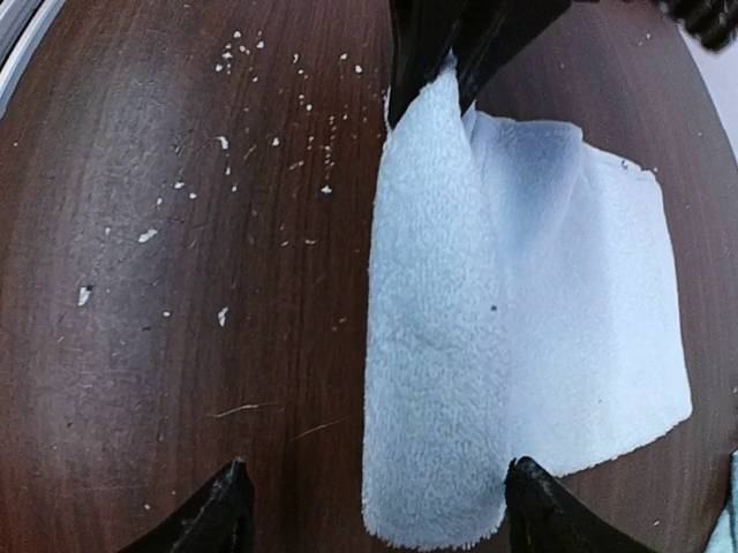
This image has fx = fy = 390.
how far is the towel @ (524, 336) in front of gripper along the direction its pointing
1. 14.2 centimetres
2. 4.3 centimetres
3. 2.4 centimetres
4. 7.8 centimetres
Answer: 4
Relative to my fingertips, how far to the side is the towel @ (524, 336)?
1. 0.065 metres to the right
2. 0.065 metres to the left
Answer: 1
